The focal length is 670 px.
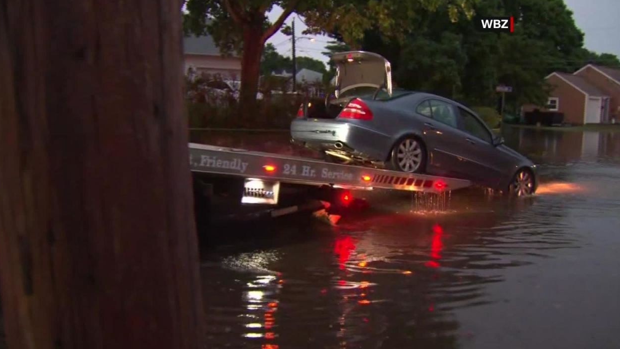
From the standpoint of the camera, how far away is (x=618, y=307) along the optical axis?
5.85 metres

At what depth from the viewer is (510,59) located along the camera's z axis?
49519 mm

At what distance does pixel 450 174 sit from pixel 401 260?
3.52m

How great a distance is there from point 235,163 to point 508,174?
6172 millimetres

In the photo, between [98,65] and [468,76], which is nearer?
[98,65]

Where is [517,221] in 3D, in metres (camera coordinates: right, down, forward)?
(3.08, 0.70, 9.95)

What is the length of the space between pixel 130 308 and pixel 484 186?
10007 mm

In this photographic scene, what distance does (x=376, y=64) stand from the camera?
1009cm

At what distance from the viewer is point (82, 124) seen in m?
1.91

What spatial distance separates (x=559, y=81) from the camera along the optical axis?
62770 millimetres

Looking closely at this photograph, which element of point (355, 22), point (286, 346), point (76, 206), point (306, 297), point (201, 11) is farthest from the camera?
point (201, 11)

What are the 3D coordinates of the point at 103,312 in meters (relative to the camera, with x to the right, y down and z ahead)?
(-0.61, 0.41, 1.96)

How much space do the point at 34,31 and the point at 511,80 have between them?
2032 inches

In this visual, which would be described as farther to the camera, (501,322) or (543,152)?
(543,152)

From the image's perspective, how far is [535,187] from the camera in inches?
491

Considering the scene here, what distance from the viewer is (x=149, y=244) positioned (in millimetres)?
1992

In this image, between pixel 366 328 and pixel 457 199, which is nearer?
pixel 366 328

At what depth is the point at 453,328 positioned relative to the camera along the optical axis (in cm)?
522

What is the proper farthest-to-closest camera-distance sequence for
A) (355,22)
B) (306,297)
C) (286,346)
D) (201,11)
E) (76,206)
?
(201,11)
(355,22)
(306,297)
(286,346)
(76,206)

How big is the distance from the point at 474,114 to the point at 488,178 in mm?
1114

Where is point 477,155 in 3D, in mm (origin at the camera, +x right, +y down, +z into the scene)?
(2703, -311, 10824)

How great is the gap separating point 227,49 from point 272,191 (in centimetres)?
1744

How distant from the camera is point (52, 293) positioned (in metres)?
1.95
